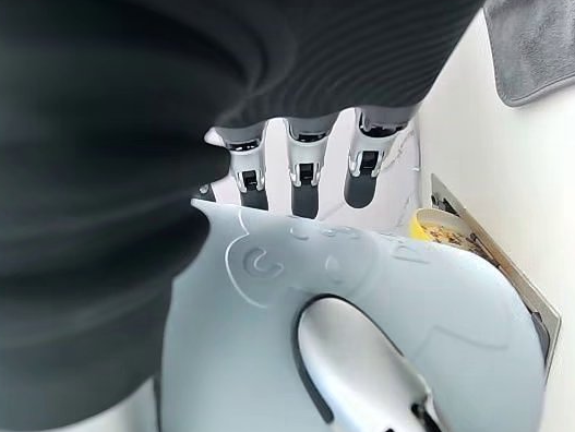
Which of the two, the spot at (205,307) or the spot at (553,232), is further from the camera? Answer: the spot at (553,232)
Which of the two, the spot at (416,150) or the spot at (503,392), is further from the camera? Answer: the spot at (416,150)
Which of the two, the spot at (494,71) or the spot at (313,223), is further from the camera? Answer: the spot at (494,71)
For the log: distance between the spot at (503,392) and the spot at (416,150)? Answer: about 73.8 cm
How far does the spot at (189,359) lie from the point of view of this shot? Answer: about 8.2 cm
